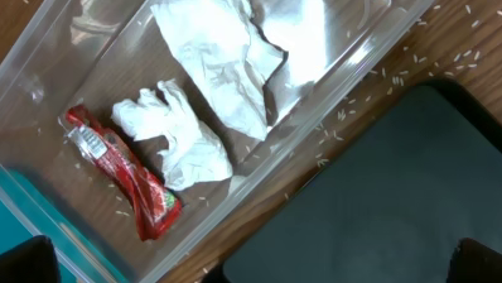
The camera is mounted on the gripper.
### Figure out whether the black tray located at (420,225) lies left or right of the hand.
right

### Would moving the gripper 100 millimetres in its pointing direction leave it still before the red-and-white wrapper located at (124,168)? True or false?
True.

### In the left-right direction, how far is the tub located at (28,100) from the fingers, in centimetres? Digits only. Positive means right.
-18.8

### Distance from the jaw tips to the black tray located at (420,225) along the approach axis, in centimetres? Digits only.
19.4

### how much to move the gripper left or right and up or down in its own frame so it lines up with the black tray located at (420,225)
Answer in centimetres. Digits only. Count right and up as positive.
(13.8, -15.4)

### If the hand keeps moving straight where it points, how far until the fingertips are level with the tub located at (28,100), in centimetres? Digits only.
24.0

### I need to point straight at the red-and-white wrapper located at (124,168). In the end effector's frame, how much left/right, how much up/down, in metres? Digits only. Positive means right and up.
(-0.115, -0.129)

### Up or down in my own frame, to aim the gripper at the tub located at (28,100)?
down

